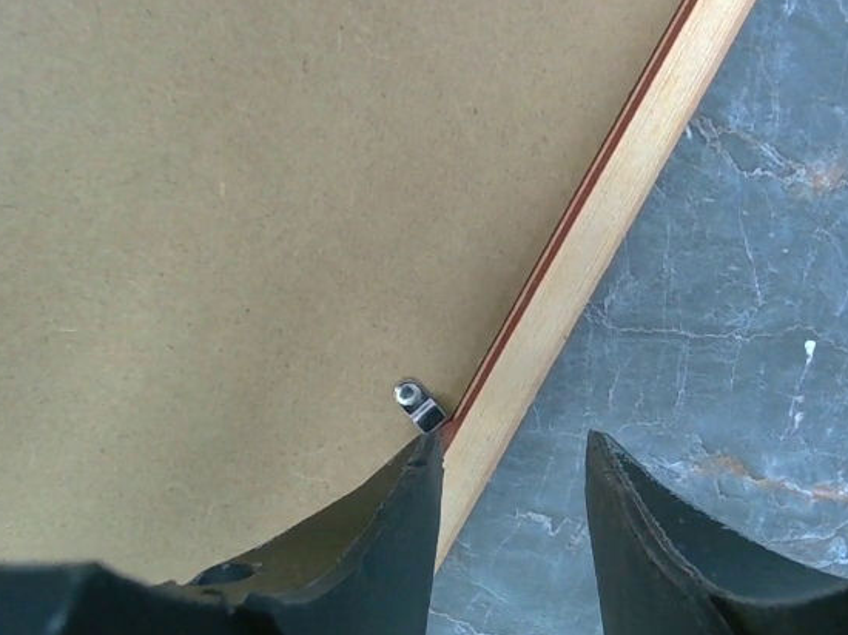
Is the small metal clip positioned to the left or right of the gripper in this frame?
left
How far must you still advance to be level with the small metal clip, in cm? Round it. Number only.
2
